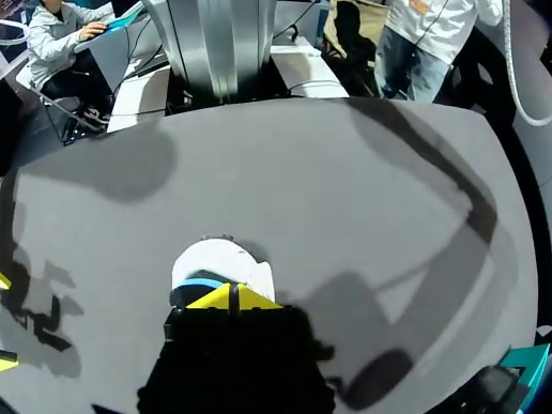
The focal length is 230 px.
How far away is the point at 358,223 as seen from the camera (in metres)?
0.28

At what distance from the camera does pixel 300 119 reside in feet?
1.09

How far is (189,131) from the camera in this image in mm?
306

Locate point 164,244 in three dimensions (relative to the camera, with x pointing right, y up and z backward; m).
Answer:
(-0.130, -0.045, -0.241)

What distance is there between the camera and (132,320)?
0.20 metres

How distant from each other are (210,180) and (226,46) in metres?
0.42

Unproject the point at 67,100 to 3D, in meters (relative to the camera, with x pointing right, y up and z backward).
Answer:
(-1.388, 0.747, -0.914)

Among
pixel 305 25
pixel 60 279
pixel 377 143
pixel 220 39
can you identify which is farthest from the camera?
pixel 305 25

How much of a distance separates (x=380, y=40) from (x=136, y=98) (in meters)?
1.06

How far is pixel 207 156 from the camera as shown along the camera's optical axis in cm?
29.1

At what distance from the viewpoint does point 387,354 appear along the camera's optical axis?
0.21 meters

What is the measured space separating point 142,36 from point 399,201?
3.434ft

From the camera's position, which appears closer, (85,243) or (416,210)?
(85,243)

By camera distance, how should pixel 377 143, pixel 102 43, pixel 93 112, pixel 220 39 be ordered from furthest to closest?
pixel 93 112
pixel 102 43
pixel 220 39
pixel 377 143

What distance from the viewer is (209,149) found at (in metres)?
0.30

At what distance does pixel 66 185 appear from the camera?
0.25 meters

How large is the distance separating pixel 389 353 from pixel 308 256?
0.566 ft

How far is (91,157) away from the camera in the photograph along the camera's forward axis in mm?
274

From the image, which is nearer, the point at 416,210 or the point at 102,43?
the point at 416,210

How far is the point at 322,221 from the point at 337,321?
120mm

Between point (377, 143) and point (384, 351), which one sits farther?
point (377, 143)

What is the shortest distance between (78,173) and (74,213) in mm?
72

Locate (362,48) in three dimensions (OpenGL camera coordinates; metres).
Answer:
(0.636, 1.067, -1.197)
